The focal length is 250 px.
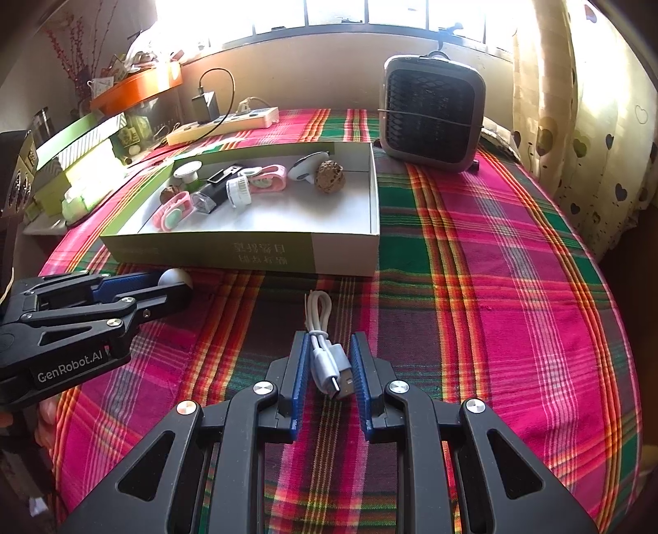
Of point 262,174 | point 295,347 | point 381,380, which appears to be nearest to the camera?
point 381,380

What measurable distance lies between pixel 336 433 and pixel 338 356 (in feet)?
0.127

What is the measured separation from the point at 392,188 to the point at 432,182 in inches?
1.91

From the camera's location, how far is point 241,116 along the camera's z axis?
403 mm

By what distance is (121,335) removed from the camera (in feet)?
0.245

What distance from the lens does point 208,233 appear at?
0.144 m

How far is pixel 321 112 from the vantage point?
45.5cm

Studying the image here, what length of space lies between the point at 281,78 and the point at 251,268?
578 millimetres

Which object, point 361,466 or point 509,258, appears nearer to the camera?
point 361,466

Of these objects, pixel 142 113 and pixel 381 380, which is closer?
pixel 381 380

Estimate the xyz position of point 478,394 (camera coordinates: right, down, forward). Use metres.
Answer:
(0.081, 0.064, 0.108)

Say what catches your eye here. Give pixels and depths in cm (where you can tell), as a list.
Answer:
- coiled white USB cable (325, 353)
- shallow green-and-white box (247, 251): 15.3 cm
- grey fan heater (432, 119): 21.4 cm

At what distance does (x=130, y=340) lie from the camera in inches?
3.28

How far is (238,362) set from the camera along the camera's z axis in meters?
0.130

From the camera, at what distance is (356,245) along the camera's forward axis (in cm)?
14.0

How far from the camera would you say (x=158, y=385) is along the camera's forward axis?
0.118m

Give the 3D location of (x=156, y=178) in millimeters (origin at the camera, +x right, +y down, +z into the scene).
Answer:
(-198, -112, 228)

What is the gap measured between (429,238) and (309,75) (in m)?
0.548
